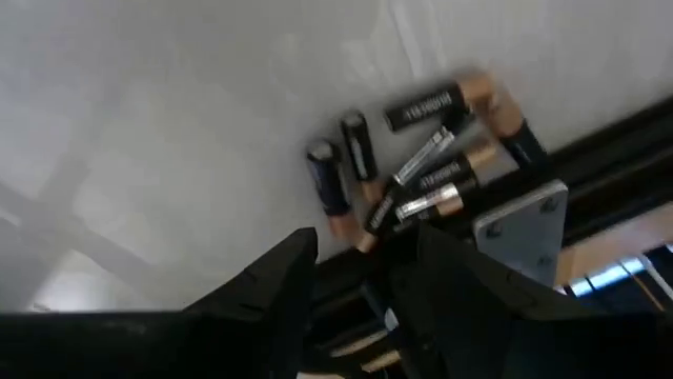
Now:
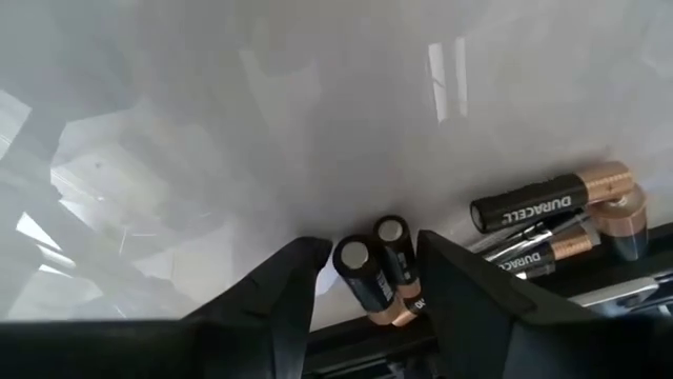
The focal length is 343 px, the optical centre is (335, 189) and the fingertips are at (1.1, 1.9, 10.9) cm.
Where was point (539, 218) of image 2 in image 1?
[439, 120]
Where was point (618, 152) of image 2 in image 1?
[488, 61]
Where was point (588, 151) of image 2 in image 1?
[468, 59]
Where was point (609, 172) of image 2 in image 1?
[481, 79]
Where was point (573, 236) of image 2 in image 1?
[480, 144]
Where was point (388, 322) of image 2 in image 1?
[355, 245]
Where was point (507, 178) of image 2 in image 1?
[407, 87]
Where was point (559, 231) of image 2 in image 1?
[465, 138]
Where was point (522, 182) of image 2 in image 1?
[420, 91]
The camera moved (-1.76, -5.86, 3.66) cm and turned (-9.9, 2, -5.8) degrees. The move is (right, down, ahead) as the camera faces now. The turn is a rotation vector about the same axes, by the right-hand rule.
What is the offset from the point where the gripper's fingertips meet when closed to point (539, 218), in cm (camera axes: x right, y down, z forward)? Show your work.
In image 1: (439, 120)
Lens distortion: small
Corrected for the turn = (439, 120) rotated by (9.9, -2, 5.8) degrees = (440, 68)
Shift in y = 68 − 218 = -150 px
Pixels from centre = 68 − 189 = -121 px
Depth = (focal length × move down − pixels from centre × move ahead) ÷ shift = (343 × (-5.86) − (-121) × 3.66) ÷ (-150) = (-2009.98 − (-442.86)) ÷ (-150) = -1567.12 ÷ (-150) = 10.4 cm
Right of the camera = (x − centre x) × depth ÷ focal length = (539 − 335) × 10.4 ÷ 343 = 6.2 cm
Down from the camera = (y − centre y) × depth ÷ focal length = (218 − 189) × 10.4 ÷ 343 = 0.9 cm
Offset = (right, down, depth) − fingertips = (6.2, 0.9, 10.4) − (1.1, 1.9, 10.9) = (5.1, -1.0, -0.5) cm
Between the fingers? no
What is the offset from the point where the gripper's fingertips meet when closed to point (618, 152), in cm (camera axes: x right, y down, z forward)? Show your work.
In image 1: (488, 61)
Lens distortion: small
Corrected for the turn = (488, 61) rotated by (9.9, -2, 5.8) degrees = (501, 8)
Shift in y = 8 − 152 = -144 px
Pixels from centre = 8 − 189 = -181 px
Depth = (focal length × move down − pixels from centre × move ahead) ÷ shift = (343 × (-5.86) − (-181) × 3.66) ÷ (-144) = (-2009.98 − (-662.46)) ÷ (-144) = -1347.52 ÷ (-144) = 9.4 cm
Right of the camera ≈ 7.9 cm
Down from the camera ≈ -1.0 cm
Offset = (right, down, depth) − fingertips = (7.9, -1.0, 9.4) − (1.1, 1.9, 10.9) = (6.8, -2.9, -1.5) cm
Between the fingers? no
